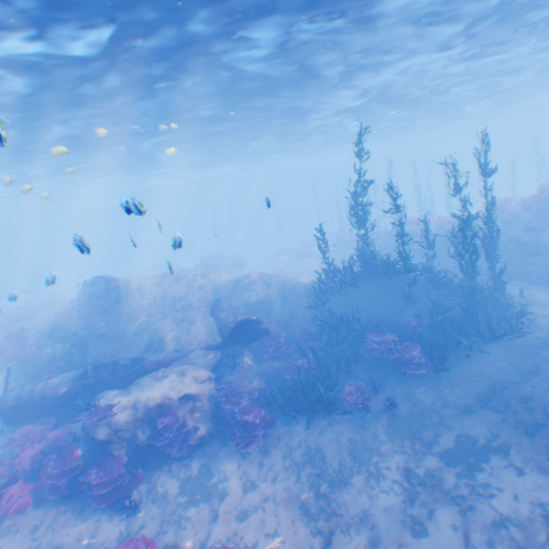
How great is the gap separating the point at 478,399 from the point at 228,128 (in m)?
25.2

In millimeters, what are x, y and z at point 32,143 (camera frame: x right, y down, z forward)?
(-15872, -8706, 23210)

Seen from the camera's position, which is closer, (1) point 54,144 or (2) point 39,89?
(2) point 39,89

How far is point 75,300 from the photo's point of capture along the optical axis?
2201 centimetres

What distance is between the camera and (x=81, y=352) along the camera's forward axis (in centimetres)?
1673

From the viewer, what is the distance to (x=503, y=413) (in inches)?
367

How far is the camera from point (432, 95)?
2757cm

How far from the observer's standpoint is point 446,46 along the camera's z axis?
17240 mm

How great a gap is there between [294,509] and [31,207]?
71570 mm

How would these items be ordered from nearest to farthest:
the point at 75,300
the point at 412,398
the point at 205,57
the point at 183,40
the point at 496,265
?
the point at 412,398 < the point at 183,40 < the point at 205,57 < the point at 496,265 < the point at 75,300

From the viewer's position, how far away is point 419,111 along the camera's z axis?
33.7 m

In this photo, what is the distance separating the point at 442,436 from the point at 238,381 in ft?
23.6

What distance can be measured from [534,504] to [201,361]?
428 inches

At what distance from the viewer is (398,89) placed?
24.2m

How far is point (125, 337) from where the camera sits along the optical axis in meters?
17.1

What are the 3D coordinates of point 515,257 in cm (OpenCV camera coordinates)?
(1349, -97, 1908)

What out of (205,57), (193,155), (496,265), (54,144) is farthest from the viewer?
(193,155)

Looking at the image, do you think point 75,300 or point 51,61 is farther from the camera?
point 75,300

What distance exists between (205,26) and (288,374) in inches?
512

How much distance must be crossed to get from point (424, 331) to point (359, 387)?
3.54 metres

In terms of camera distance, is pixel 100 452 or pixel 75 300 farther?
pixel 75 300

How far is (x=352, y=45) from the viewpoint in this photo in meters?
15.3

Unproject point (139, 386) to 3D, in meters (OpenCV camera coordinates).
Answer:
(-4.65, 3.83, 12.82)
